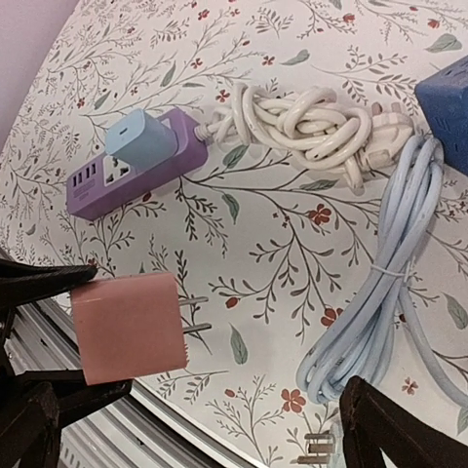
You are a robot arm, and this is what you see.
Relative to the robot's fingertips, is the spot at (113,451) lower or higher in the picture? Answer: The spot at (113,451) is lower in the picture.
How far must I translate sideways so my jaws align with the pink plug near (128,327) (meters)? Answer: About 0.026 meters left.
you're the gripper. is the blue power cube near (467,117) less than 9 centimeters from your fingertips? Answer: No.
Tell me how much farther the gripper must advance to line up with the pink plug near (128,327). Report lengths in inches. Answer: That'd be 1.3 inches.
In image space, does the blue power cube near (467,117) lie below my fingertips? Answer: No.
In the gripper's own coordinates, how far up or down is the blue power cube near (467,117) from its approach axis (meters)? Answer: It's 0.088 meters up in the gripper's frame.
